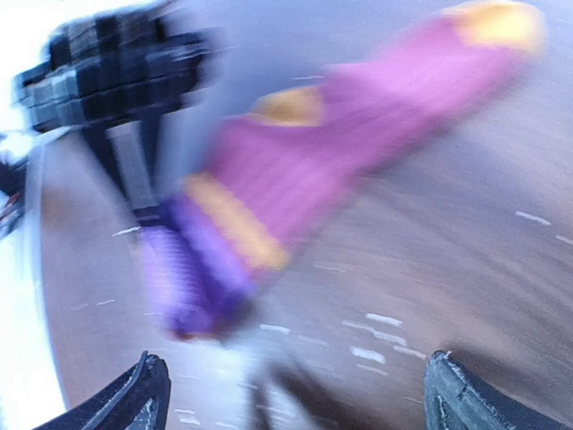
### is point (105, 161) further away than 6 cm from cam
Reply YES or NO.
YES

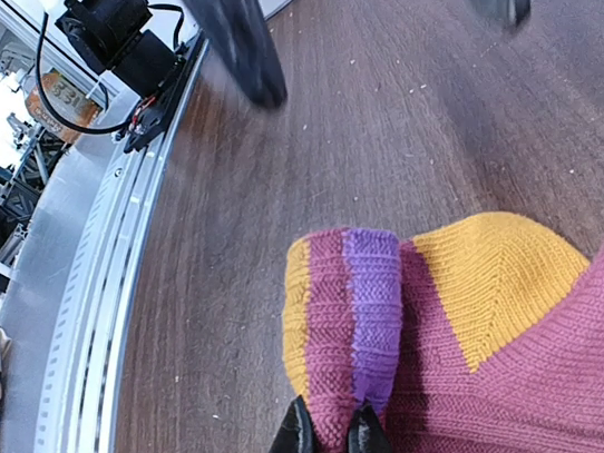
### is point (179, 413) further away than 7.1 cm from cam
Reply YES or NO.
YES

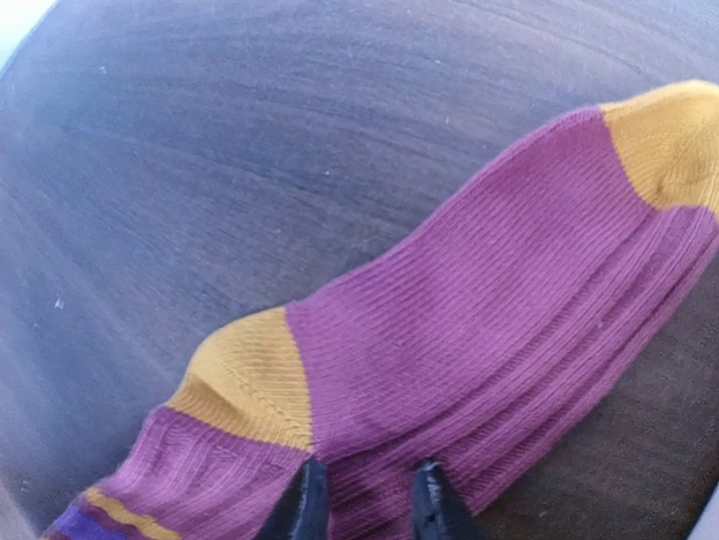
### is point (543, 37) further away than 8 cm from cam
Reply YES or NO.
YES

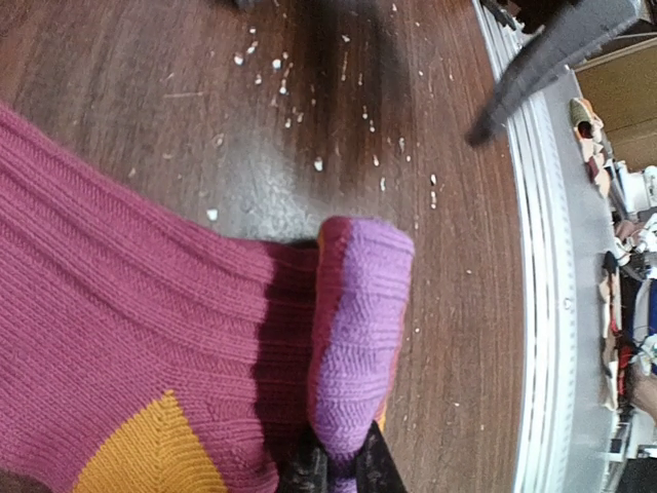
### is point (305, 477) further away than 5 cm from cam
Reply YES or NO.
YES

